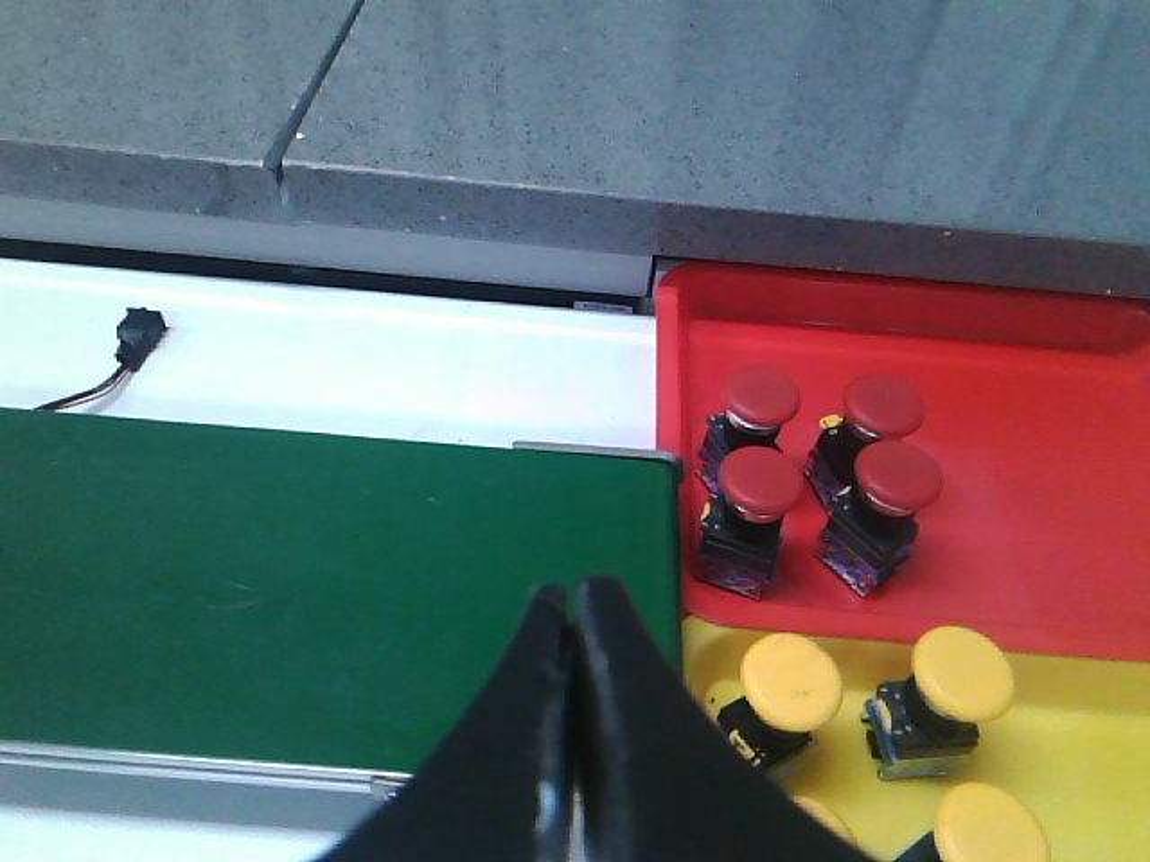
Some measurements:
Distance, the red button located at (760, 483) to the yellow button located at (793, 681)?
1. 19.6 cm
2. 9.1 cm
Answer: 2
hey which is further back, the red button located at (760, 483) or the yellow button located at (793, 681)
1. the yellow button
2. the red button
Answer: 2
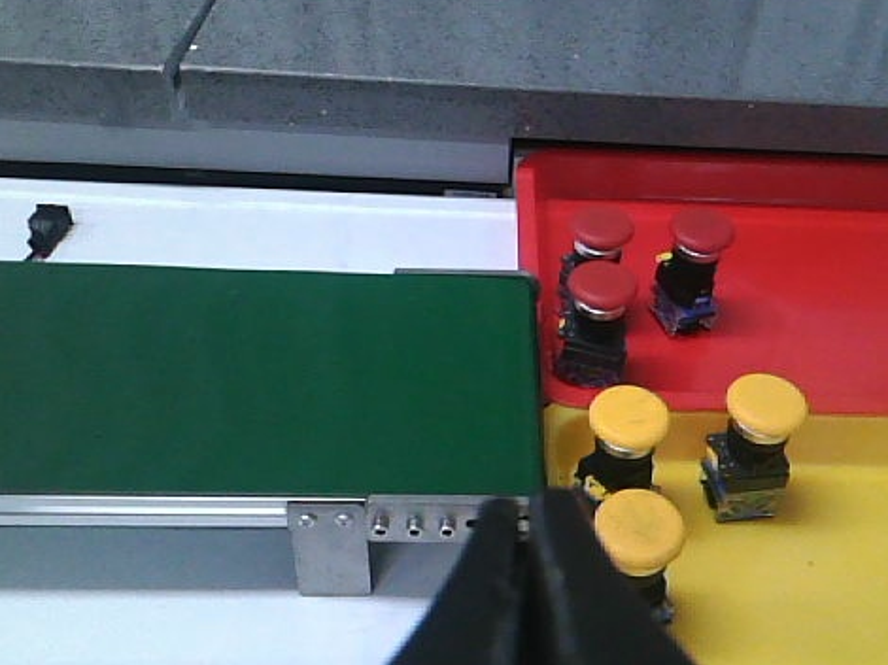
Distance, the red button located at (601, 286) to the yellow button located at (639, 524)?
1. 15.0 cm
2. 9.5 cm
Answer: 1
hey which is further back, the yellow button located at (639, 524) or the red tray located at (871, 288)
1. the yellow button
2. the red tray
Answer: 2
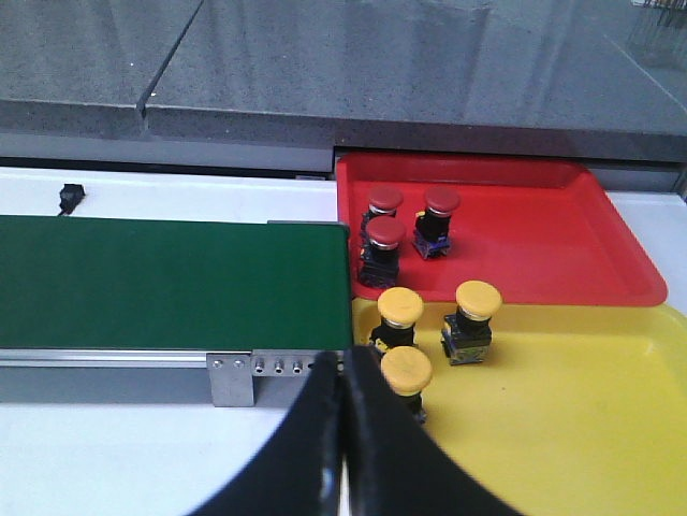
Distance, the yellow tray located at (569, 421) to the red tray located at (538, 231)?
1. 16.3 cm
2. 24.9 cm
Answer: 2
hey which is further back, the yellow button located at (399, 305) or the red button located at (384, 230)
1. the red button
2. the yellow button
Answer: 1
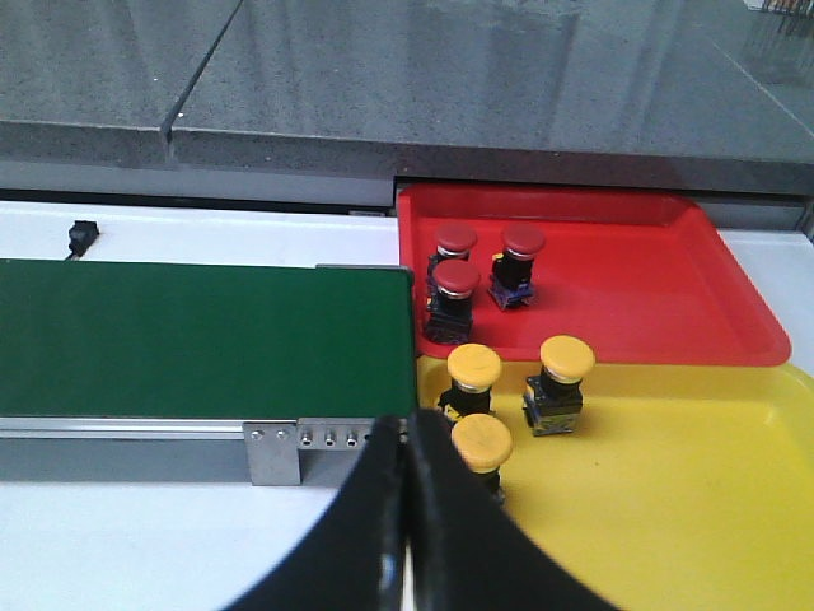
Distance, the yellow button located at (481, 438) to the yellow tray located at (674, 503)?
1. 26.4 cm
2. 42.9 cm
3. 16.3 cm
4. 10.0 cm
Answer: 3
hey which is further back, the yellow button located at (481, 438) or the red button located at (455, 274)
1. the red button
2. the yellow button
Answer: 1
